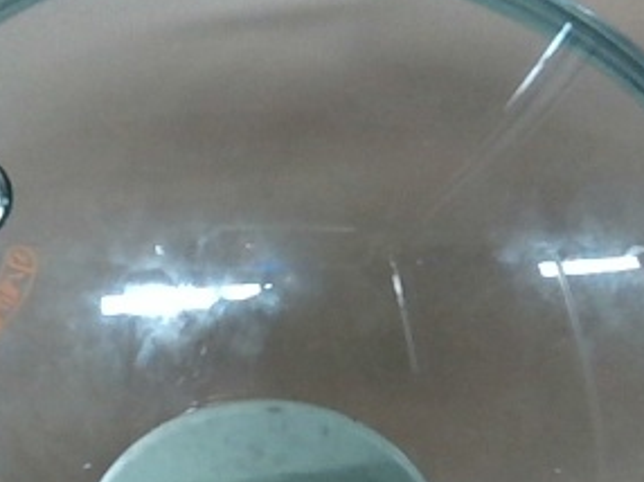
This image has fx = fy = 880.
Input: Looking at this photo, what's the depth of the spot at (622, 424) in millimetres? Use a full sentence.
Output: From the lens, the spot at (622, 424) is about 294 mm away.
Input: Are the camera and the spot at (129, 465) separated by more than 100 mm? Yes or no?
Output: Yes
Input: Determine whether the spot at (485, 368) is located at a distance greater than 200 mm from the camera. Yes or no?
Output: Yes
Input: The spot at (291, 215) is how far from the camera in millimetres? Use a full sentence.
Output: The z-distance from the camera to the spot at (291, 215) is 319 mm.
Input: What is the Euclidean distance between the spot at (435, 424) and the spot at (460, 442) in millimetres? Use a full sentence.
Output: Taking depth into account, the spot at (435, 424) and the spot at (460, 442) are 12 mm apart.
Input: Camera distance of the spot at (424, 273) in millimetres? Answer in a sentence.
Output: The camera's distance to the spot at (424, 273) comes out to 325 mm.
Input: Find the depth of the spot at (460, 442). I need it in millimetres. Use a full sentence.
Output: The spot at (460, 442) lies at roughly 337 mm from the camera.
Input: Measure the straight-line distance from the spot at (129, 465) to the spot at (485, 368). I need it in millimetres. Use a full sentence.
Output: The actual distance between the spot at (129, 465) and the spot at (485, 368) is close to 192 mm.
